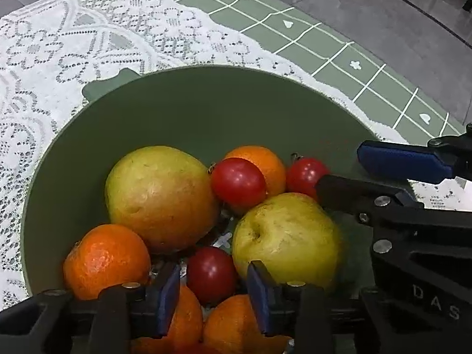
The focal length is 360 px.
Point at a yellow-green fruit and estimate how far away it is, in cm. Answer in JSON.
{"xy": [288, 233], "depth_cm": 17.3}
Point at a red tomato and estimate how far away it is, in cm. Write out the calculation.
Location: (212, 274)
Edge pixels: (212, 247), (212, 304)
Span in the image = 304 − 247 = 57 px
Actual span ≈ 3.2 cm
Depth = focal length × actual span ÷ span in the image = 360 × 3.2 ÷ 57 = 20.2 cm
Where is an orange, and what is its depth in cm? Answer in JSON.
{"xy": [112, 255], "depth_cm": 15.5}
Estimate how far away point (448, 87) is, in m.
1.128
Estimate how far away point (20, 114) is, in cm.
27.1
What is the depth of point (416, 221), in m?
0.113
